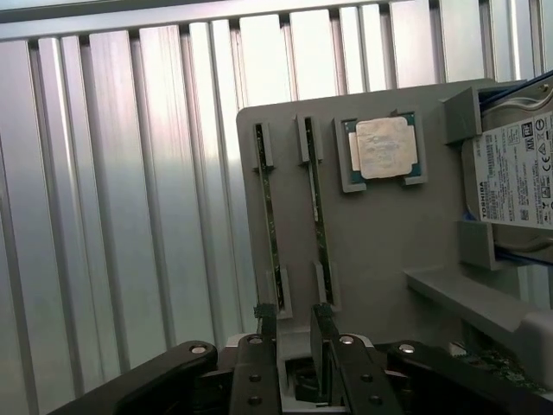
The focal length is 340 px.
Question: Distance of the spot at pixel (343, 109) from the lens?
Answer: Looking through the camera, the spot at pixel (343, 109) is about 26.2 centimetres away.

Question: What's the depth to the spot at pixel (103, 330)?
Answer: In this image, the depth of the spot at pixel (103, 330) is roughly 27.5 centimetres.

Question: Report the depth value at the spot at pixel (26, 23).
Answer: The estimated depth of the spot at pixel (26, 23) from the camera is 26.7 centimetres.

